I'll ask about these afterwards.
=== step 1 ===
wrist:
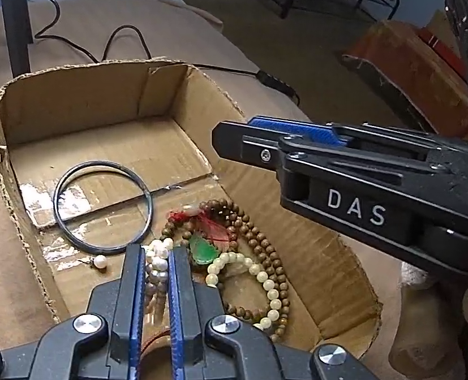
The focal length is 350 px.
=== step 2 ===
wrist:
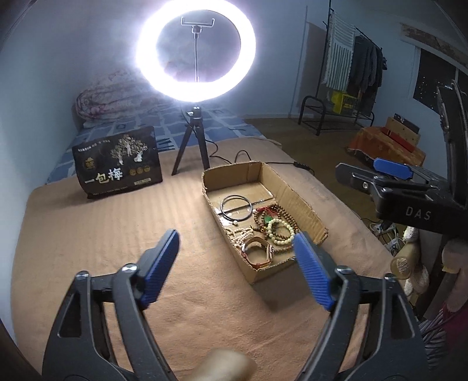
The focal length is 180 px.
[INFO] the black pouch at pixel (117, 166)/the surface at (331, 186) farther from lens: the surface at (331, 186)
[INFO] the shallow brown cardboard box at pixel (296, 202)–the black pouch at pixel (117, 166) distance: 43.7cm
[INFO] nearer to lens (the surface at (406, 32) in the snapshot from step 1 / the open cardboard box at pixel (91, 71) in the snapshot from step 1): the open cardboard box at pixel (91, 71) in the snapshot from step 1
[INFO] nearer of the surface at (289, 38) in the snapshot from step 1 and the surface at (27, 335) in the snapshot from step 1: the surface at (27, 335) in the snapshot from step 1
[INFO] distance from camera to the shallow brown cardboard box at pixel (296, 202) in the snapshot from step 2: 37.8cm
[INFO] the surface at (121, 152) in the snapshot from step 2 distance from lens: 37.8cm
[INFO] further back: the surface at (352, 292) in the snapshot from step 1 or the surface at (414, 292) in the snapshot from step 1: the surface at (352, 292) in the snapshot from step 1
